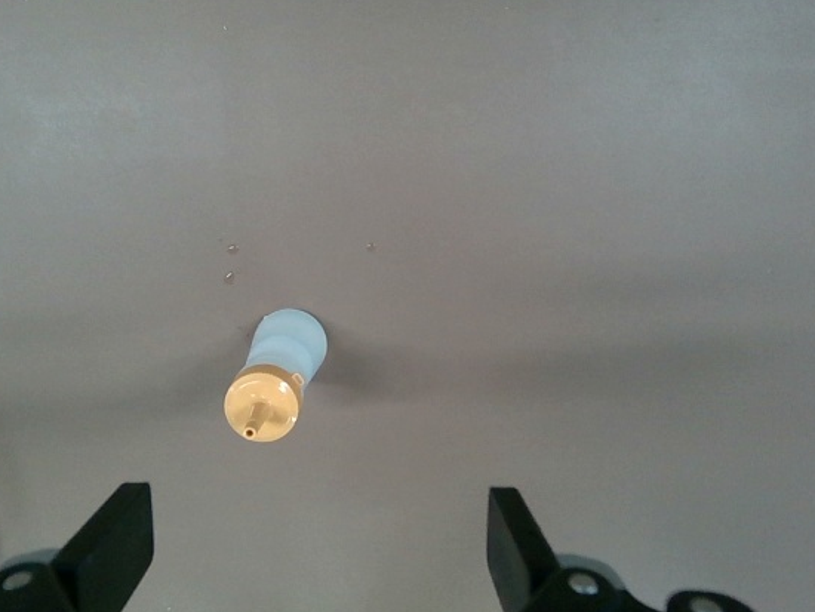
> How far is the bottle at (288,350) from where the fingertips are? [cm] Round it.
30 cm.
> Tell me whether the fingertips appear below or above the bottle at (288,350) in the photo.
Below.
